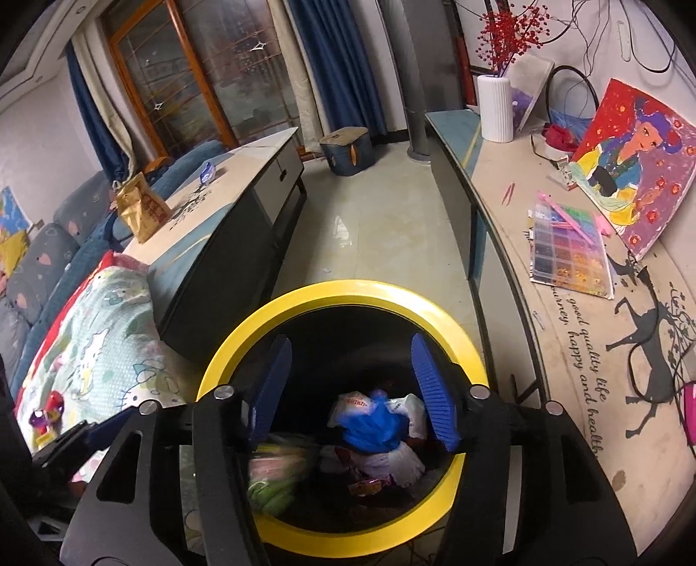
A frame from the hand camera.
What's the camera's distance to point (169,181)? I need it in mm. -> About 1453 millimetres.
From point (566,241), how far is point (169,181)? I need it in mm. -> About 2017 millimetres.
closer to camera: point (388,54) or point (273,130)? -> Point (388,54).
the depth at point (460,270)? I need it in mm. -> About 911 millimetres.
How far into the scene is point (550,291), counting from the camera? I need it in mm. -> About 293 millimetres.
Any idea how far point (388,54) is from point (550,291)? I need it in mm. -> About 1840 millimetres.
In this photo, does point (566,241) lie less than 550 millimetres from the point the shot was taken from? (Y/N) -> Y.
